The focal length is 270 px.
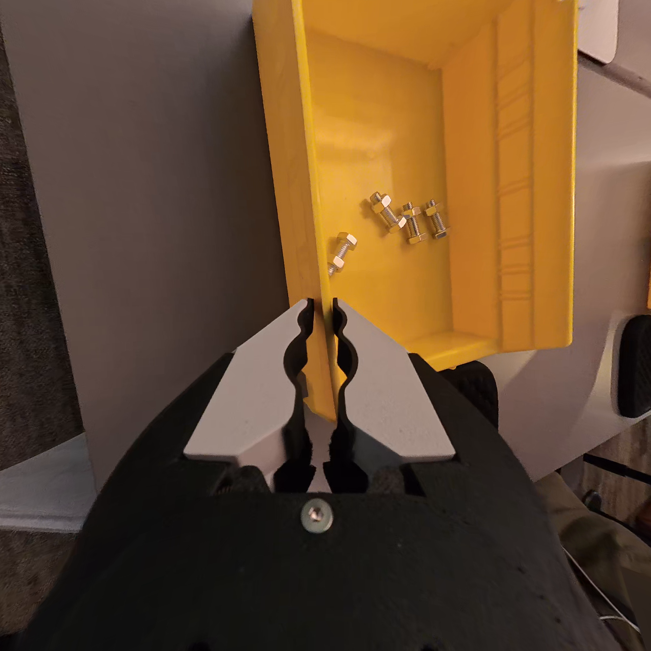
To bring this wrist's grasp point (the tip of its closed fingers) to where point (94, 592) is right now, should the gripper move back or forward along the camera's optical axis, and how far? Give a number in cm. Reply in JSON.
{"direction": "back", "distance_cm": 11.1}

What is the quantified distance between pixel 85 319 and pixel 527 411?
49.6 cm

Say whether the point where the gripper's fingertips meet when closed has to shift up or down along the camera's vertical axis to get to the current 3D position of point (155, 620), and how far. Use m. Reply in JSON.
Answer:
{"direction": "down", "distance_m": 0.057}

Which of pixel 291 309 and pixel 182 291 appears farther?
pixel 182 291

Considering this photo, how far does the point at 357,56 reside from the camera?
22.9 cm

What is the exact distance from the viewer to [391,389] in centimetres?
8.1

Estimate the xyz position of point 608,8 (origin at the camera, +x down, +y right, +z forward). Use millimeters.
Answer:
(-435, 388, 375)

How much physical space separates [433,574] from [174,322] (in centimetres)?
19.7

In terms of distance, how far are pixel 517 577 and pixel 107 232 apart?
233 mm

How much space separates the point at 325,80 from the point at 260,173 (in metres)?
0.095

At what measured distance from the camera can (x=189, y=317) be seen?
0.641 feet

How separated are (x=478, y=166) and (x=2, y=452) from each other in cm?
117.6

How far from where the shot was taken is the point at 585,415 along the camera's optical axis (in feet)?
1.476

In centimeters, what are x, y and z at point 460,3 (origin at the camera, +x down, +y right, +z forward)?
(-24.5, 10.3, 20.8)

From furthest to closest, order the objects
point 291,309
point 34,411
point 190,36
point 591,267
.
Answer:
point 34,411 → point 591,267 → point 190,36 → point 291,309

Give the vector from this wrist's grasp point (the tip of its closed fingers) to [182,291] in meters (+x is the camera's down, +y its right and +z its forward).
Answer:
(-0.009, -0.100, 0.040)

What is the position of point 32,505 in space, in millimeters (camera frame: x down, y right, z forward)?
(204, -332, 309)

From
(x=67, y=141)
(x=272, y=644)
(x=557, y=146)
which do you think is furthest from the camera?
(x=557, y=146)

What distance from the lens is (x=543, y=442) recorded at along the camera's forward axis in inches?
15.91

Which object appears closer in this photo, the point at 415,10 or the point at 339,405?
the point at 339,405

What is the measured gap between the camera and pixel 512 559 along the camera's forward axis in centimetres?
4.5

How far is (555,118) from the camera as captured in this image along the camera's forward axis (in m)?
0.202

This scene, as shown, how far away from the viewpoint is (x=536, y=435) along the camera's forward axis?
395 millimetres

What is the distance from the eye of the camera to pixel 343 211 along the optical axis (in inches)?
9.22

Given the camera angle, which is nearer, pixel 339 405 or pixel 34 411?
pixel 339 405

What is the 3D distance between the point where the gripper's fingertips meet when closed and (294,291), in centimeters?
4.0

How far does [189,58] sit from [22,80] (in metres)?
0.093
